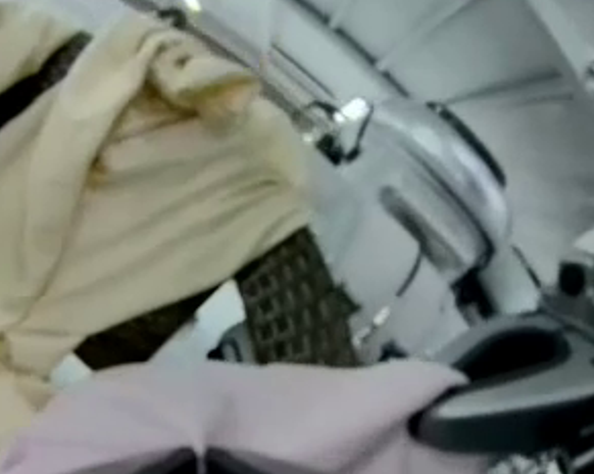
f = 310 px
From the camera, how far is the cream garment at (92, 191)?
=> ~20.4 centimetres
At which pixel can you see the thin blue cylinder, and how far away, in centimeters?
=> no thin blue cylinder visible
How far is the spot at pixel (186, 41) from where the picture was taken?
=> ~23.4 centimetres
